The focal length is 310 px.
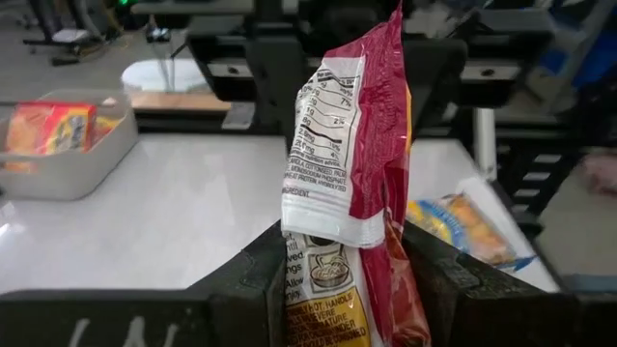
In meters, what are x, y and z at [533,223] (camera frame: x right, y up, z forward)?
(0.299, -0.067, 0.410)

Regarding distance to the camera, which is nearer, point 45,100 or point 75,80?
point 45,100

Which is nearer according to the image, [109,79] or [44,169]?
[44,169]

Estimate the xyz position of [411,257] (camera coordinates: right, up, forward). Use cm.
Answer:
(2.6, -2.1, 7.8)

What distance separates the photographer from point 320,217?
78 mm

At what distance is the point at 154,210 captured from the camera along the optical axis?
1.389 ft

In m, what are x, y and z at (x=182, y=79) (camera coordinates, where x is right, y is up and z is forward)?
(-0.520, 0.385, 1.285)

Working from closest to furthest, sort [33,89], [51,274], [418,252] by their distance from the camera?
[418,252] < [51,274] < [33,89]

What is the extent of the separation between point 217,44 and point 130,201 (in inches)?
13.96

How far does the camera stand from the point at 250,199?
444 millimetres

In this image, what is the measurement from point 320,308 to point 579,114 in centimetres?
72.3

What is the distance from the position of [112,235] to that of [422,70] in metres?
0.40

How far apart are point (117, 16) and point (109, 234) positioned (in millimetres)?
4230

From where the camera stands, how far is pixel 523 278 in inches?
13.51

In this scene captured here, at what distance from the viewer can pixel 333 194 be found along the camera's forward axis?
79mm

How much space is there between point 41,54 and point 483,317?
174.55 inches

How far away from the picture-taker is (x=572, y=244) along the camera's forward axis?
1.36m

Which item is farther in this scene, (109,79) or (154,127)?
(109,79)

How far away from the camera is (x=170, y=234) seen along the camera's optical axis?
390 millimetres

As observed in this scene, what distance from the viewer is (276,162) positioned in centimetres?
51.2

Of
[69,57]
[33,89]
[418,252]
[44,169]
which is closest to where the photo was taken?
[418,252]

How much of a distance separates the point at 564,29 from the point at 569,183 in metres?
1.04

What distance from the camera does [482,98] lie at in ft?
0.60
